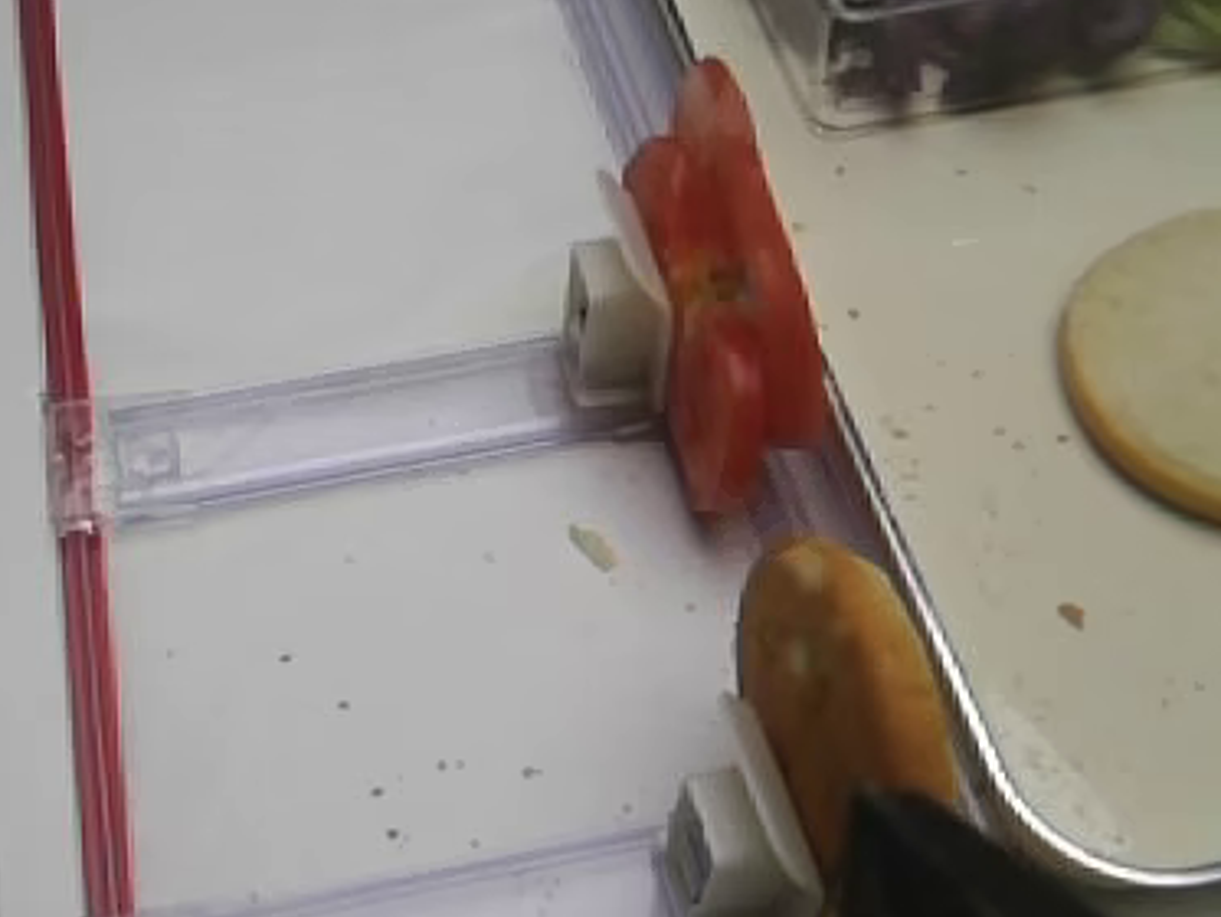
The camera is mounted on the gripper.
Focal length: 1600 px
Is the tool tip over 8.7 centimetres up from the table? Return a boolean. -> true
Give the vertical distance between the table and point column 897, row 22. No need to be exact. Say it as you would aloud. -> three centimetres
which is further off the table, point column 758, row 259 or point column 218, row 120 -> point column 758, row 259
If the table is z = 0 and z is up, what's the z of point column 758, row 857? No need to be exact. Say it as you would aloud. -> five centimetres
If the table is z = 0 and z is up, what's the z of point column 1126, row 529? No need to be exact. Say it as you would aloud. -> zero centimetres
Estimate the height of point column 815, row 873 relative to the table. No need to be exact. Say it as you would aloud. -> five centimetres
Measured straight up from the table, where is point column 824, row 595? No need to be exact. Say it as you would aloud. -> nine centimetres
